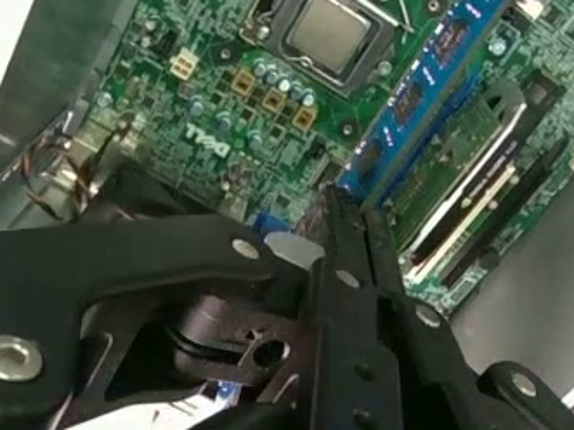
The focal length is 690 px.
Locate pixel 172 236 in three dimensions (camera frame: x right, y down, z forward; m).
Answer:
(-0.018, 0.004, 0.111)

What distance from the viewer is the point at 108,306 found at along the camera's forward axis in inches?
3.62

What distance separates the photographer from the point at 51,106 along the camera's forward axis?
32.7cm

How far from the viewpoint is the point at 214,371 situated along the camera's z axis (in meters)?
0.114

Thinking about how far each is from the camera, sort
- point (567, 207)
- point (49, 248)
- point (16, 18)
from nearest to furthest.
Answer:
point (49, 248) < point (16, 18) < point (567, 207)

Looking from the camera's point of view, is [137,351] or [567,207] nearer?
[137,351]

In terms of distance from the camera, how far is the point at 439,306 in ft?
1.373

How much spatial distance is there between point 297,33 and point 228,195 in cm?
9.9

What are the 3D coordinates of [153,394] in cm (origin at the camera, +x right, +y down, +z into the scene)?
(-2.1, 2.9, 10.9)

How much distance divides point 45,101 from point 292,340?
0.236 metres

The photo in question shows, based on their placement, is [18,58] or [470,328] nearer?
[18,58]

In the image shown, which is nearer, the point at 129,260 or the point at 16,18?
the point at 129,260

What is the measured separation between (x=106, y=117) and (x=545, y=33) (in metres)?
0.231

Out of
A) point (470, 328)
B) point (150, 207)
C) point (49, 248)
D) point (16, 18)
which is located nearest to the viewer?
point (49, 248)

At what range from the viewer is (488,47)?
1.155 ft

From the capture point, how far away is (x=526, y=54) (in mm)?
352

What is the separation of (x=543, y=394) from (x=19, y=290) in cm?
9.2

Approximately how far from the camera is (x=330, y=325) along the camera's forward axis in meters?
0.105

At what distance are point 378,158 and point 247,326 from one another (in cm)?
8.2

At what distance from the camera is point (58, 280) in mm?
88

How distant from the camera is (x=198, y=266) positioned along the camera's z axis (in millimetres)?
109

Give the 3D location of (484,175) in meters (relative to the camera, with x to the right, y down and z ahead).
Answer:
(0.088, -0.017, 0.306)

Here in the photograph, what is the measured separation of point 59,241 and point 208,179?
0.978 ft
